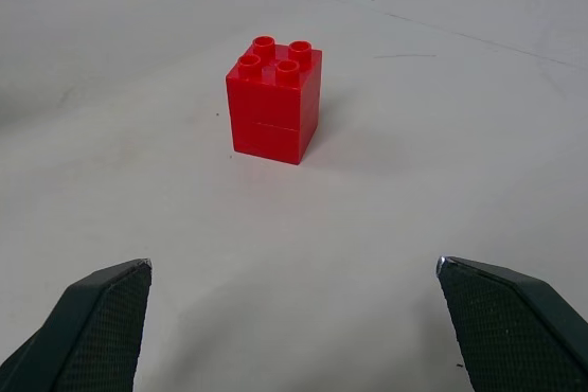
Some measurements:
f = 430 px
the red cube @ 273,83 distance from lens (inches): 6.1
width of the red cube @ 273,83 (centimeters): 3.7
